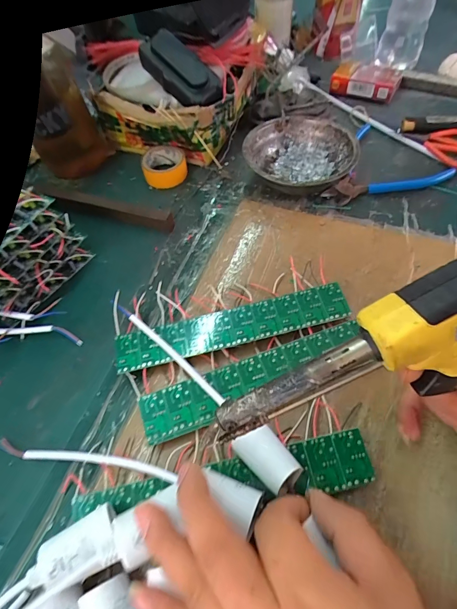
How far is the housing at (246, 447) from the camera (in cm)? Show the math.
Opposite edges: (119, 305), (284, 494)
Actual size ≈ 19.0 cm
Size in pixels = √((284 - 119)² + (494 - 305)²) = 251 px
Focal length ≈ 350 px
Depth = focal length × actual size / size in pixels = 350 × 19.0 / 251 = 26.5 cm
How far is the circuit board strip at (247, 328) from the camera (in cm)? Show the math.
Opposite edges: (115, 356), (346, 300)
Actual size ≈ 21.0 cm
Size in pixels = √((346 - 115)² + (356 - 300)²) = 238 px
Depth = focal length × actual size / size in pixels = 350 × 21.0 / 238 = 30.9 cm
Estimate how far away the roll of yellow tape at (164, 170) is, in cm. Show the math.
Opposite edges: (141, 167), (187, 167)
Actual size ≈ 5.8 cm
Size in pixels = 187 - 141 = 46 px
Depth = focal length × actual size / size in pixels = 350 × 5.8 / 46 = 44.1 cm
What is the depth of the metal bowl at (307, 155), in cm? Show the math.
Opposite edges: (241, 152), (359, 152)
Actual size ≈ 14.0 cm
Size in pixels = 359 - 241 = 118 px
Depth = focal length × actual size / size in pixels = 350 × 14.0 / 118 = 41.5 cm
